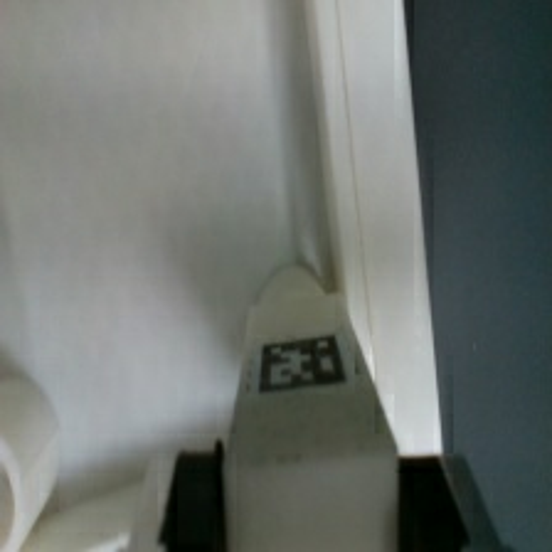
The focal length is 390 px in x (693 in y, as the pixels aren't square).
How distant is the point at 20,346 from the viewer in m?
0.154

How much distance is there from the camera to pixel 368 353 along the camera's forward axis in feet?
0.439

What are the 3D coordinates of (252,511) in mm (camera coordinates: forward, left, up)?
(67, 5, -23)

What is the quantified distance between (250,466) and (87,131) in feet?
0.379

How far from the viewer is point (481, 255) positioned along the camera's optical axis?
16.1 centimetres

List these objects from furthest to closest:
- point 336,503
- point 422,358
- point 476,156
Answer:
point 476,156 > point 422,358 > point 336,503

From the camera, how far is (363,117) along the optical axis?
12.6 cm

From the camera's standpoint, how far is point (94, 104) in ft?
0.480

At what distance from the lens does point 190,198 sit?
0.151 meters

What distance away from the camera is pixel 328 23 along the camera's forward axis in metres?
0.123

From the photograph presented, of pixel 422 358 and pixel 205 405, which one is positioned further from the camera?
pixel 205 405

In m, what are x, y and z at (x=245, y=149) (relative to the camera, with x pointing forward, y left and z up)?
(0.150, 0.013, 0.027)

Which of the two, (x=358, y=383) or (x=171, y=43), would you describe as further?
(x=171, y=43)

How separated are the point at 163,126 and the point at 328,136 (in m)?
0.064

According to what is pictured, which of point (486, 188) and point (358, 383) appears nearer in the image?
point (358, 383)

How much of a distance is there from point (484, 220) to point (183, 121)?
12.2 centimetres

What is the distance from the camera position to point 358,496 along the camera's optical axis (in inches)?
2.67

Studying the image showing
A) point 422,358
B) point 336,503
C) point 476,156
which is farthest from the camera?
point 476,156

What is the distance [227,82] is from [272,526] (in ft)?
0.343

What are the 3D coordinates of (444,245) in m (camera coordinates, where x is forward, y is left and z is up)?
(0.159, -0.067, 0.006)

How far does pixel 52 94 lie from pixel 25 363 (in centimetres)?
6.1

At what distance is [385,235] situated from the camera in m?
0.130
